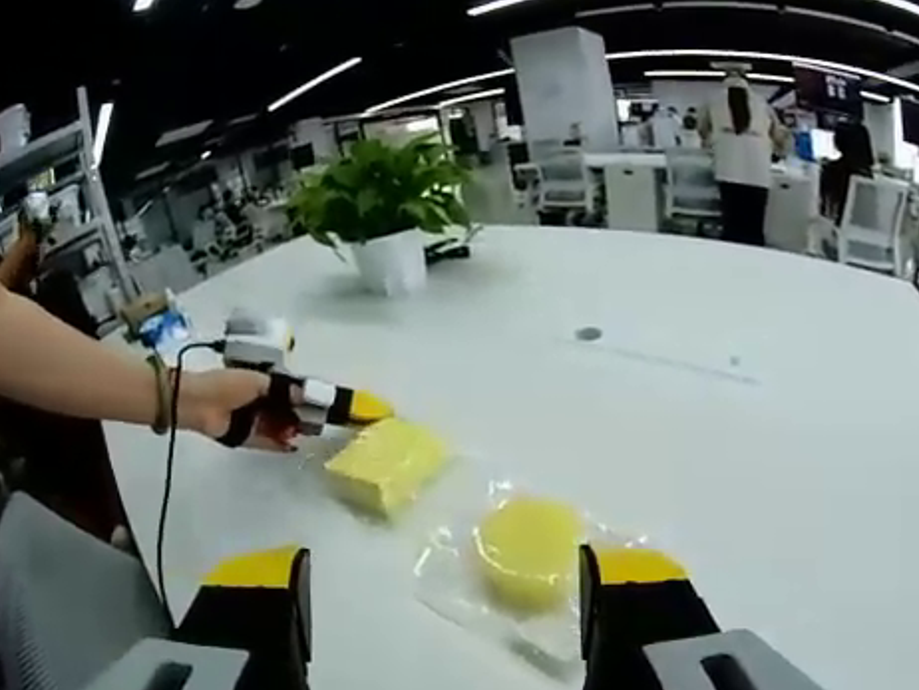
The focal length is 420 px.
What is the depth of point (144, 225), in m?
4.561
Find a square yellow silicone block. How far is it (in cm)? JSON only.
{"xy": [386, 462], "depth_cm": 36.4}
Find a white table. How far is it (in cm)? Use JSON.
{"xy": [760, 474], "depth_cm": 29.4}
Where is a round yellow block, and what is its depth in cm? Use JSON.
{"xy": [528, 549], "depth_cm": 26.0}
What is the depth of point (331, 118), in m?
5.076
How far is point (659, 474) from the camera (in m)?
0.334
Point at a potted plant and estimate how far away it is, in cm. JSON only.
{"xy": [382, 215], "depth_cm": 75.5}
